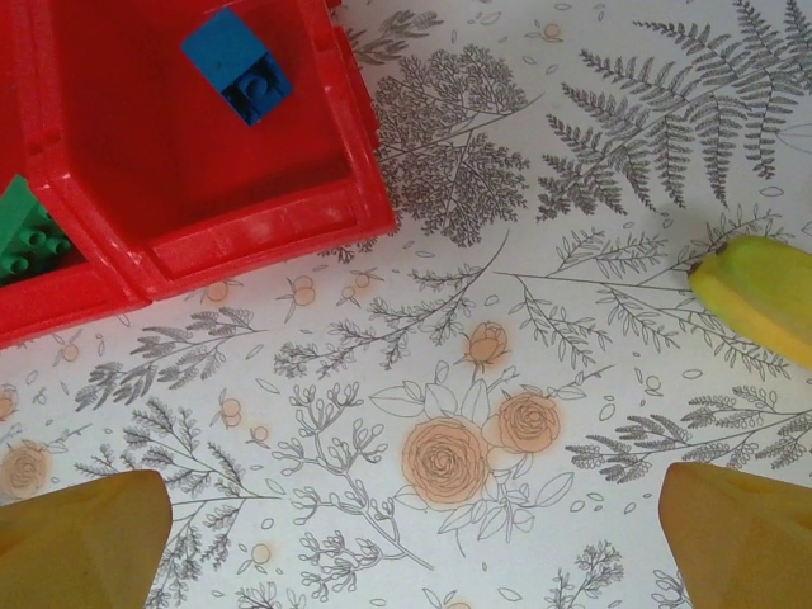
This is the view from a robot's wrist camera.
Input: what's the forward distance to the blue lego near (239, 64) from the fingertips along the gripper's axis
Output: Approx. 19.2cm.
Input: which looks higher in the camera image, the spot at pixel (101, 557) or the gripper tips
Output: The gripper tips.
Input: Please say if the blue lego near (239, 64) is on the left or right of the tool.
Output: Left.
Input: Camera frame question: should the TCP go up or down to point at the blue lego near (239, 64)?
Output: Up.
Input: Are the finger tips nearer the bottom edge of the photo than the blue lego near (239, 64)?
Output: Yes.
